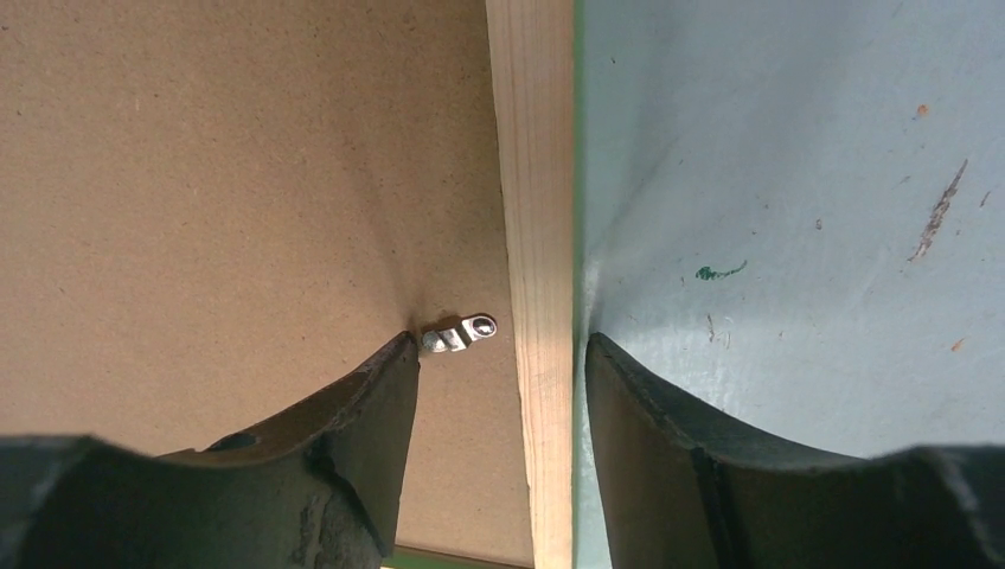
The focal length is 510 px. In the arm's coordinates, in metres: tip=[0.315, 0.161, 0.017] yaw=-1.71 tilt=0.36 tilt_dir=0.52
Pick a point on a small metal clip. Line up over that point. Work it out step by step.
Small metal clip: pixel (452, 337)
Spot straight below the gripper: (501, 342)
Gap right in the picture ≈ -0.014 m
Gap up in the picture ≈ 0.001 m
Picture right, in the arm's axes = (cos(yaw), sin(yaw)) = (cos(-1.71), sin(-1.71)) = (-0.139, -0.990)
Picture up, in the arm's axes = (-sin(yaw), cos(yaw)) = (0.990, -0.139)
Move = gap right * picture right + gap up * picture up = -0.014 * (-0.139, -0.990) + 0.001 * (0.990, -0.139) = (0.003, 0.014) m
Goal = tip + move = (0.315, 0.161) + (0.003, 0.014) = (0.318, 0.175) m
Length of the move = sqrt(0.003^2 + 0.014^2) = 0.014 m
Already lined up (within 0.02 m)? 0.014 < 0.02, so yes
